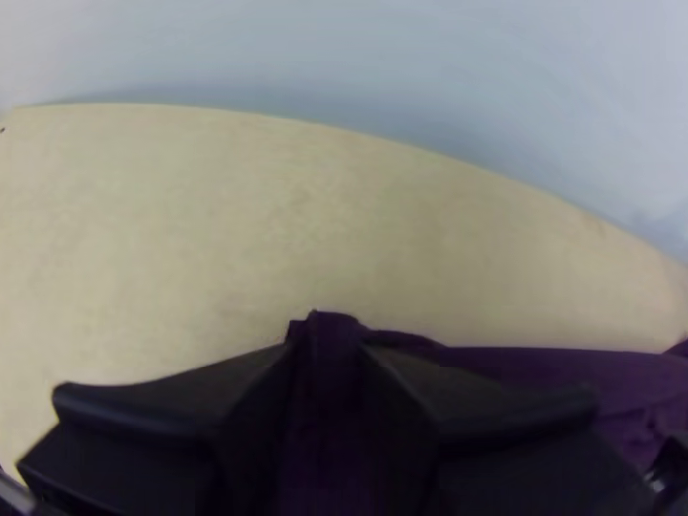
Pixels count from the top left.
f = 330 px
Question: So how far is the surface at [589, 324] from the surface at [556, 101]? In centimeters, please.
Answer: 18.0

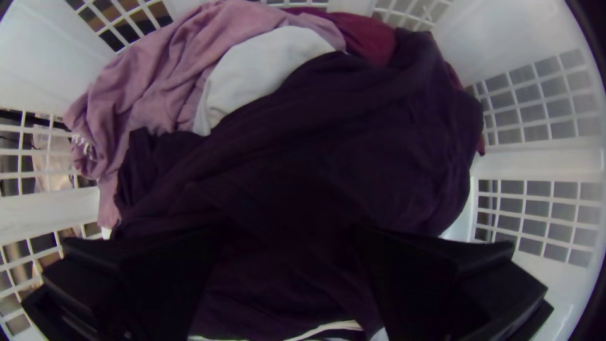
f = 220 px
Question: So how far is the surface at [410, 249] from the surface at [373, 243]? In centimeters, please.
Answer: 2.4

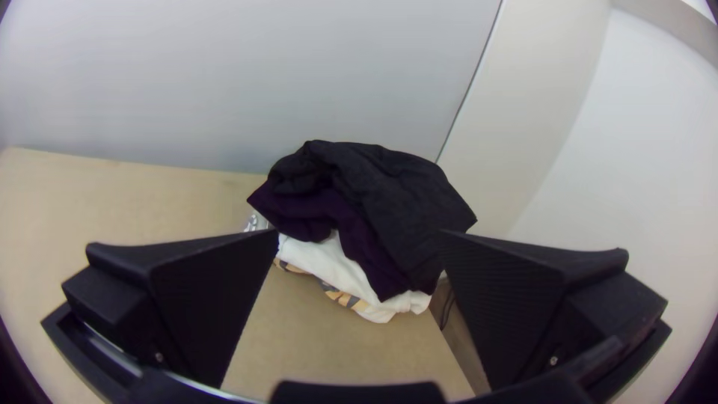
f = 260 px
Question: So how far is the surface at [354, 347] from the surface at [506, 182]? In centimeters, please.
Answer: 105.3

